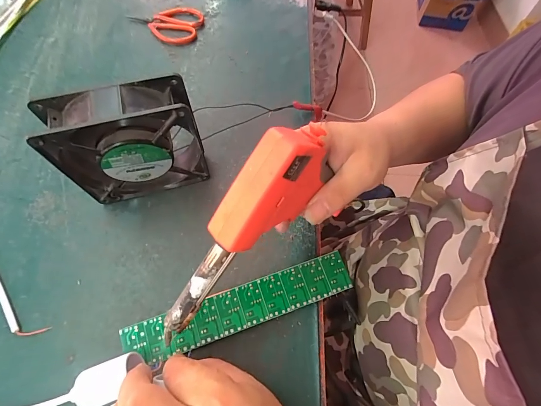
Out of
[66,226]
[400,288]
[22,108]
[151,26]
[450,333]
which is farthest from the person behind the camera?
[151,26]

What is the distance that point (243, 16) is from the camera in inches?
18.42

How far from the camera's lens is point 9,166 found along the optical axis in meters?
0.341

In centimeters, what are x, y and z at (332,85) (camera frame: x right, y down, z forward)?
(26.4, -50.3, 126.3)

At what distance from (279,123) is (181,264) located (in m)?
0.213

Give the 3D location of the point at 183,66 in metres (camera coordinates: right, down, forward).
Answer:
(-0.125, -0.196, 0.424)

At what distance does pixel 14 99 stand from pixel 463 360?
1.792 ft

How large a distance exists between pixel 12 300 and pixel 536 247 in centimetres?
42.0

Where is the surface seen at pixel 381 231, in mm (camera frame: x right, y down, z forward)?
(136, 34, 362)

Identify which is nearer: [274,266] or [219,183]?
[274,266]

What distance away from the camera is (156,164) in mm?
285

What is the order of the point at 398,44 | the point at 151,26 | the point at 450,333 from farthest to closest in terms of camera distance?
1. the point at 398,44
2. the point at 151,26
3. the point at 450,333

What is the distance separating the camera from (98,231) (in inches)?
12.16

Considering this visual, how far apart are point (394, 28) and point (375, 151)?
5.227ft

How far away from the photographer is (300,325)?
0.272 meters

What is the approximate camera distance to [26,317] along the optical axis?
27.0 centimetres

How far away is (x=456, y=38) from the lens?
1.575m

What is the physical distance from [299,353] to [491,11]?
1993 mm

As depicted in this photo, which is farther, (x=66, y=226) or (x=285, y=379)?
(x=66, y=226)

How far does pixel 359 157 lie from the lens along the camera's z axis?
22.8 centimetres

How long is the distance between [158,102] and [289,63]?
0.239 meters

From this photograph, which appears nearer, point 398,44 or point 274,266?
point 274,266

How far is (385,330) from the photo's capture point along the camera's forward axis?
0.284m
